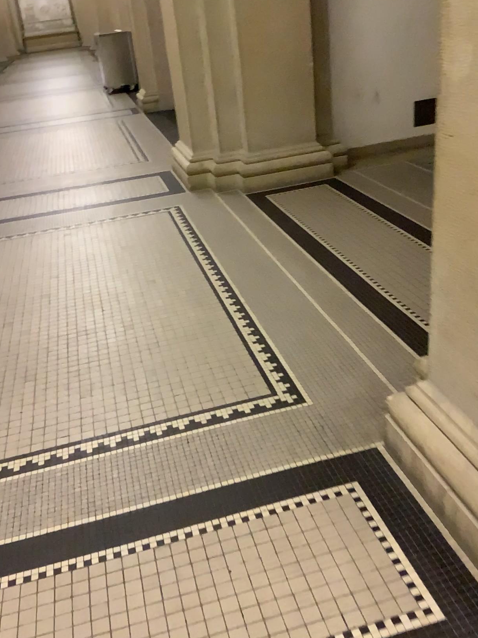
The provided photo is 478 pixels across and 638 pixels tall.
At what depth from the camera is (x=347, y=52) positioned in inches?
188

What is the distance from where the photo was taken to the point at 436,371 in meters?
1.76

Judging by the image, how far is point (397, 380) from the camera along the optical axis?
7.65 feet

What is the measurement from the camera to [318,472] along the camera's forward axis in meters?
1.94

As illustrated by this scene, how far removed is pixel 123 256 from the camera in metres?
3.80

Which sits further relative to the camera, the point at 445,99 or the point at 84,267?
the point at 84,267

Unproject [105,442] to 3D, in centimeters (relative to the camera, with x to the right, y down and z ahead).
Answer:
(-46, 42, 217)

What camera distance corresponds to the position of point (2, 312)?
3.24 meters

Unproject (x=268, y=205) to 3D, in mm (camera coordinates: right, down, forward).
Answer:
(202, -788, 4368)

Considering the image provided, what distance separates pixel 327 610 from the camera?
1514mm

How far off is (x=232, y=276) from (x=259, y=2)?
2.15 m

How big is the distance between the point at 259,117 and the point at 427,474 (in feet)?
11.5

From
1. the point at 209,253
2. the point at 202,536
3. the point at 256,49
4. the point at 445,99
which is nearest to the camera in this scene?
the point at 445,99

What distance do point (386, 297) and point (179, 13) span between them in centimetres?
290

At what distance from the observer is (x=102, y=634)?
1.52 metres

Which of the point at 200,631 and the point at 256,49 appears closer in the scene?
the point at 200,631

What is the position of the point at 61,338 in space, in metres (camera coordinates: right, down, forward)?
(-0.82, 0.09, 2.90)

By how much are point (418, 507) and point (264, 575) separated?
1.56ft

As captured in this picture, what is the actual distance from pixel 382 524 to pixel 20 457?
47.8 inches

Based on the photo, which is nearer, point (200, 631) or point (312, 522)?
point (200, 631)

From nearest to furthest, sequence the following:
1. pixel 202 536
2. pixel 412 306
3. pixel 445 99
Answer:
pixel 445 99 < pixel 202 536 < pixel 412 306

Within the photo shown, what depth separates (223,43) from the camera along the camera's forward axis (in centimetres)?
448

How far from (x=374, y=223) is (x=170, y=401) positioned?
6.60 ft
